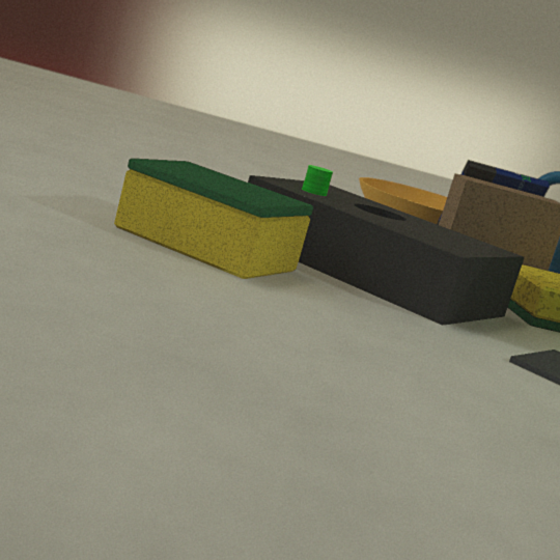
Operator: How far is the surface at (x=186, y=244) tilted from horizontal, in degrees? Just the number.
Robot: 90
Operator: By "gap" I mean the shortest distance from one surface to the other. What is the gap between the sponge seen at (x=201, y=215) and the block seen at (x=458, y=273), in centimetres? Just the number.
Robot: 2.4
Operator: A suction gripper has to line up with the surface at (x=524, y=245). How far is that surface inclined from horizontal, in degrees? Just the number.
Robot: 90
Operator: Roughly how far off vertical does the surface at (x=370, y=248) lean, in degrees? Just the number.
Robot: 0
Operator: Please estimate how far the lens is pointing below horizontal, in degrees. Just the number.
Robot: 13
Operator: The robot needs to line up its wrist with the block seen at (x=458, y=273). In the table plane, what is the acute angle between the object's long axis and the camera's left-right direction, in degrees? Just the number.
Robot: 39
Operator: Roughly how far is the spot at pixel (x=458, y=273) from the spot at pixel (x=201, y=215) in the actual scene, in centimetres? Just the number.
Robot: 14.3
